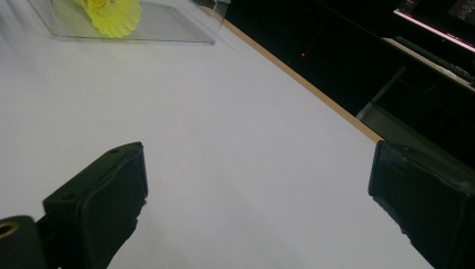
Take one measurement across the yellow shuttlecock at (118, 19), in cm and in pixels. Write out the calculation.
Real span ≈ 5.6 cm
Endpoints: (91, 19), (139, 19)
Apparent span = 139 - 91 = 48 px
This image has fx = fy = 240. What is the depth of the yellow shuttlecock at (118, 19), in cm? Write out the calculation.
Distance = focal length * real span / apparent span = 240 * 5.6 / 48 = 28.0 cm
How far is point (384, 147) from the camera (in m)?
0.083
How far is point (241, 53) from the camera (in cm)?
47.1
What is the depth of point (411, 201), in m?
0.073
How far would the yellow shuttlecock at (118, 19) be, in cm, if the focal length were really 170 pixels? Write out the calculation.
Distance = focal length * real span / apparent span = 170 * 5.6 / 48 = 19.8 cm
